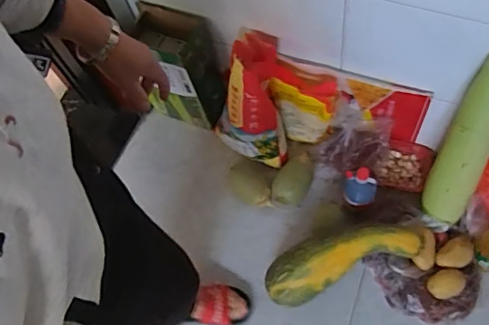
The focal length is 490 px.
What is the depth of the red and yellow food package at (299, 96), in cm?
128.9
